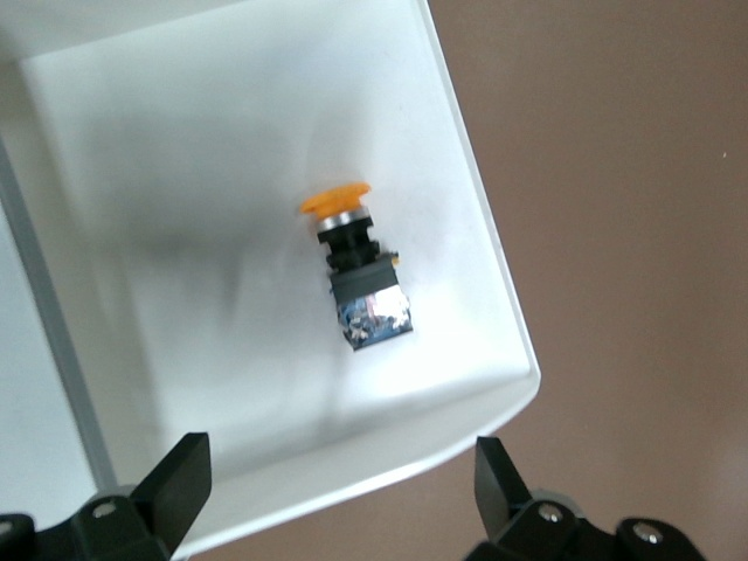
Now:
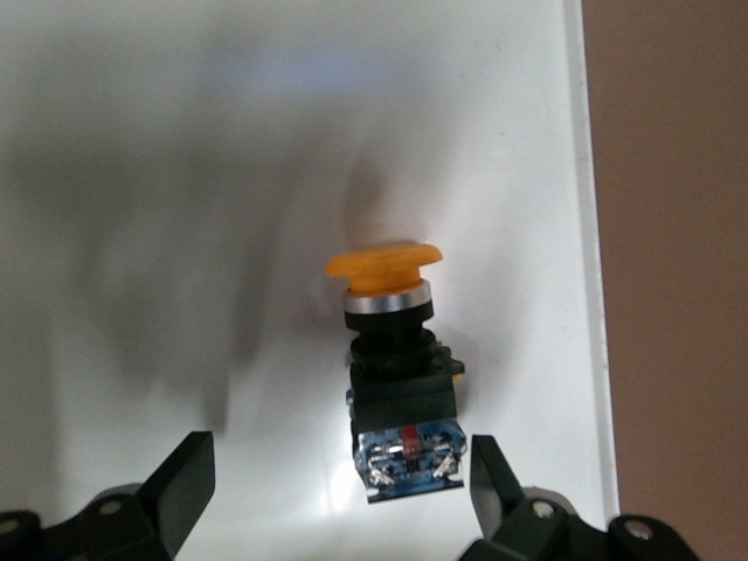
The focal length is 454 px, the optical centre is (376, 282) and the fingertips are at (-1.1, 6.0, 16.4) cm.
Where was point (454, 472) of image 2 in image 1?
[405, 323]
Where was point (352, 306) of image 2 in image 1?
[320, 227]
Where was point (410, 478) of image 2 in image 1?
[378, 330]
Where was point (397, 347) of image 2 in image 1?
[353, 247]
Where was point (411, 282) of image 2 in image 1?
[354, 205]
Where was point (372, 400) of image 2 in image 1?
[343, 283]
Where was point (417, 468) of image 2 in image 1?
[381, 322]
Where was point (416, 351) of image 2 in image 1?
[364, 247]
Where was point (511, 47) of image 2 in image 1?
[396, 53]
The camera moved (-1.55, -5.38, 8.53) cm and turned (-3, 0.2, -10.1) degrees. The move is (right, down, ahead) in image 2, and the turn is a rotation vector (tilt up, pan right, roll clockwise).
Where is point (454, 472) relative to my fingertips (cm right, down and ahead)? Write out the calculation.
Match in image 1: (405, 323)
Lens distortion: small
Corrected for the turn = (405, 323) rotated by (3, -0.2, 10.1) degrees = (398, 304)
Shift in y = 304 − 472 = -168 px
Pixels from centre = 304 − 282 = 22 px
Depth = (focal length × move down − pixels from centre × move ahead) ÷ shift = (454 × (-5.38) − 22 × 8.53) ÷ (-168) = (-2442.52 − 187.66) ÷ (-168) = -2630.18 ÷ (-168) = 15.7 cm
Right of the camera = (x − centre x) × depth ÷ focal length = (454 − 376) × 15.7 ÷ 454 = 2.7 cm
Down from the camera = (y − centre y) × depth ÷ focal length = (472 − 282) × 15.7 ÷ 454 = 6.6 cm
Offset = (right, down, depth) − fingertips = (2.7, 6.6, 15.7) − (-1.1, 6.0, 16.4) = (3.8, 0.6, -0.7) cm
Would the fingertips close on that exact spot? maybe
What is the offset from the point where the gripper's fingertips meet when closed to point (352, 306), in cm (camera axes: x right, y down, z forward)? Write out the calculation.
Match in image 1: (320, 227)
Lens distortion: small
Corrected for the turn = (320, 227) rotated by (3, -0.2, 10.1) degrees = (331, 194)
Shift in y = 194 − 306 = -112 px
Pixels from centre = 194 − 282 = -88 px
Depth = (focal length × move down − pixels from centre × move ahead) ÷ shift = (454 × (-5.38) − (-88) × 8.53) ÷ (-112) = (-2442.52 − (-750.64)) ÷ (-112) = -1691.88 ÷ (-112) = 15.1 cm
Right of the camera = (x − centre x) × depth ÷ focal length = (352 − 376) × 15.1 ÷ 454 = -0.8 cm
Down from the camera = (y − centre y) × depth ÷ focal length = (306 − 282) × 15.1 ÷ 454 = 0.8 cm
Offset = (right, down, depth) − fingertips = (-0.8, 0.8, 15.1) − (-1.1, 6.0, 16.4) = (0.3, -5.2, -1.3) cm
Would the fingertips close on that exact spot? no
